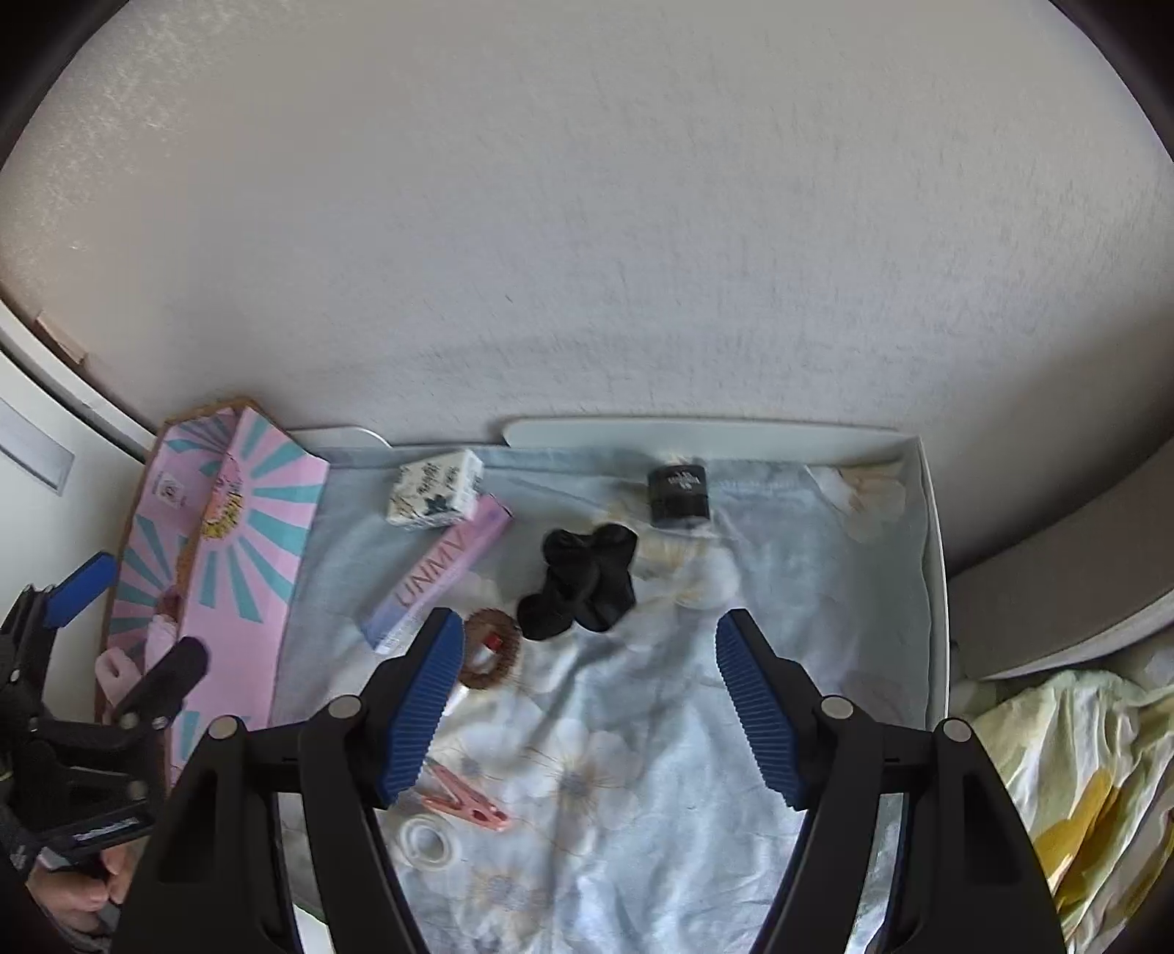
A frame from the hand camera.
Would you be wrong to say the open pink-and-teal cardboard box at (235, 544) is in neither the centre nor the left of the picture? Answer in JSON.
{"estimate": "yes"}

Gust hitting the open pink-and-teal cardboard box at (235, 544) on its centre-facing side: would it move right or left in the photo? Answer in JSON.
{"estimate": "left"}

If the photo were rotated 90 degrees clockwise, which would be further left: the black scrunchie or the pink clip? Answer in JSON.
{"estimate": "the pink clip"}

